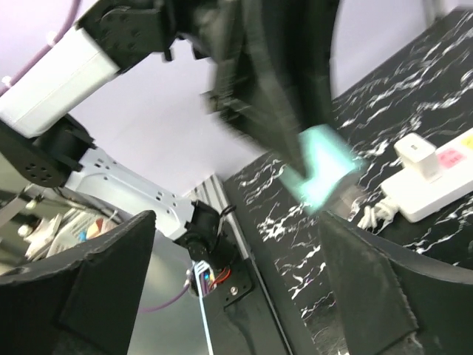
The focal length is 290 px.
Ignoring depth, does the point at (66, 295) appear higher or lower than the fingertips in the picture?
Lower

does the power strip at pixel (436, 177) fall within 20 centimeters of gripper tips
Nope

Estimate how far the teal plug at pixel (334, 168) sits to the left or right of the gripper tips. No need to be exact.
Right 6 centimeters

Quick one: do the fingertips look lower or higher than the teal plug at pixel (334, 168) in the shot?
Lower

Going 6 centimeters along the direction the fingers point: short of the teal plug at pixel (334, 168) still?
Nope

